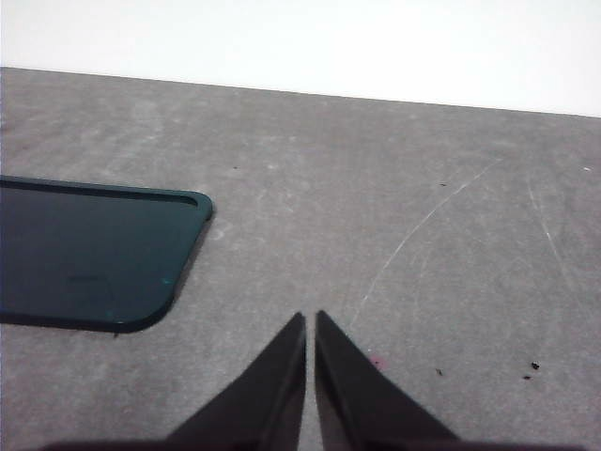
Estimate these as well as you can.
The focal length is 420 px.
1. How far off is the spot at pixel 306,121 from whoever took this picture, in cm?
Roughly 58.1 centimetres
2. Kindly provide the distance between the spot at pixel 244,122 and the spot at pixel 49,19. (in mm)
Roughly 361 millimetres
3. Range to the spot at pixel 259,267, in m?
Roughly 0.320 metres
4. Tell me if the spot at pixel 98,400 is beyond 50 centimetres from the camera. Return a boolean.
False
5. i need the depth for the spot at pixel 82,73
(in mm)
Roughly 681 millimetres
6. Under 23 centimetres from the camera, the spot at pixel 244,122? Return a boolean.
False
